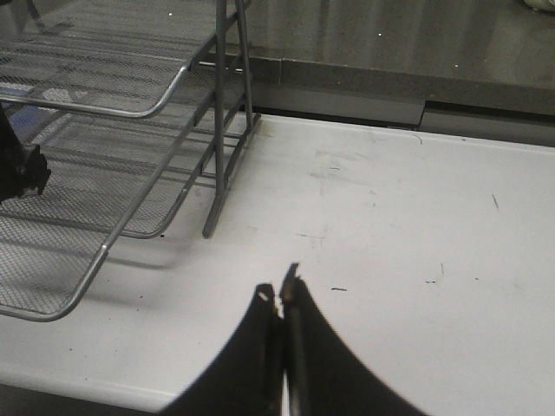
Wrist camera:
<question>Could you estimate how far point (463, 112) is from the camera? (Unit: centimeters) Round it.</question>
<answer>64 cm</answer>
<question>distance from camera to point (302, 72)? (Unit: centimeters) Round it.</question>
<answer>64 cm</answer>
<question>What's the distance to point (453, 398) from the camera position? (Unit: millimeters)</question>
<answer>343 mm</answer>
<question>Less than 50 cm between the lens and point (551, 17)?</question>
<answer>nope</answer>
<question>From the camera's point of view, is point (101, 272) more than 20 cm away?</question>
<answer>yep</answer>
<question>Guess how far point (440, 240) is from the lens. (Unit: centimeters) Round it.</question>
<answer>48 cm</answer>
